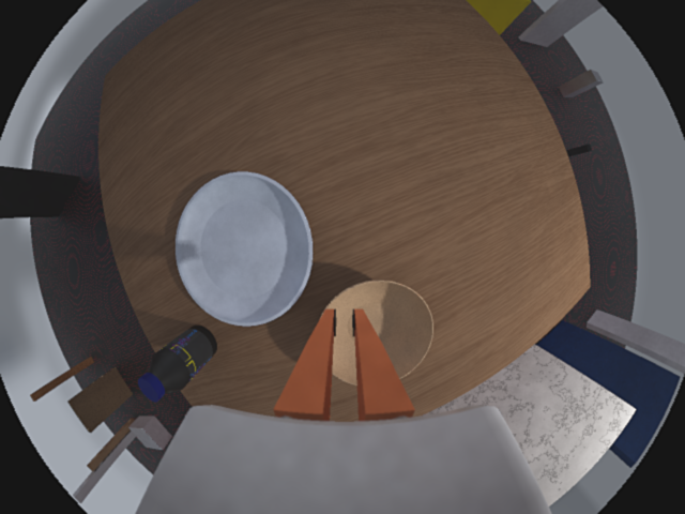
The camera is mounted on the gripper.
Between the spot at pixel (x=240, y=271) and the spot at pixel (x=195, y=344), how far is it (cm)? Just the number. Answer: 11.2
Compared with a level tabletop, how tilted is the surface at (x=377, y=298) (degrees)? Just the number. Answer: 28
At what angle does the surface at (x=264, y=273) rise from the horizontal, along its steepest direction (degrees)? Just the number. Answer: 0
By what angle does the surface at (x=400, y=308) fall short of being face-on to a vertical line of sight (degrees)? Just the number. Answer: 31
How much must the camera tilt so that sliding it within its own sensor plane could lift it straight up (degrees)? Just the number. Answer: 83
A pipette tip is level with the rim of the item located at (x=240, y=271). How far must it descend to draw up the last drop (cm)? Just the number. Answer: 1.8
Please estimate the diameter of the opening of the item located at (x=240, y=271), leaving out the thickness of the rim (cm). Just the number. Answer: 17.1
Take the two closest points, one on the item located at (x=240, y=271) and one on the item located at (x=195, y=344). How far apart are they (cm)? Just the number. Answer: 3.8
